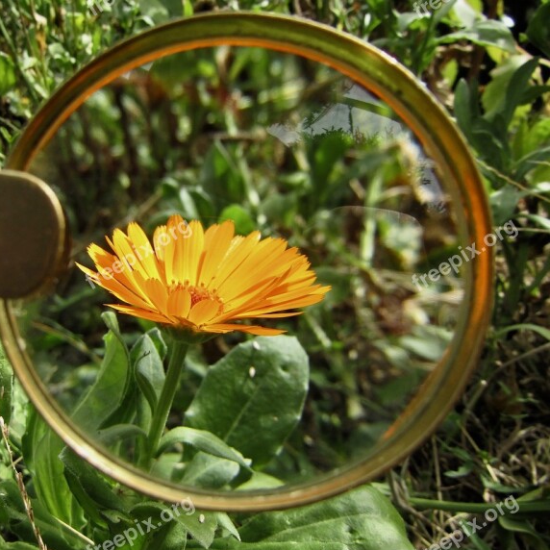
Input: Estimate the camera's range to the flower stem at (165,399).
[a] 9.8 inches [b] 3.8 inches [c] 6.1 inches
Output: [a]
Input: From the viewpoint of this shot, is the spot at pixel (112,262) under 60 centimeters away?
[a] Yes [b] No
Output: [a]
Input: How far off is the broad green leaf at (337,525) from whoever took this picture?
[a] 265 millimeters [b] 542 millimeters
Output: [a]
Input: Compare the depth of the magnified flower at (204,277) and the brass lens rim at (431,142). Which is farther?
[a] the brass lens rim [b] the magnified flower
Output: [b]
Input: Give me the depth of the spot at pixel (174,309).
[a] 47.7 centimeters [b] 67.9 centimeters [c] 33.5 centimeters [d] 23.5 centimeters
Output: [d]
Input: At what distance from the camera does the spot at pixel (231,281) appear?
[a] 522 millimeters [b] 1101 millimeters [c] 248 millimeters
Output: [c]
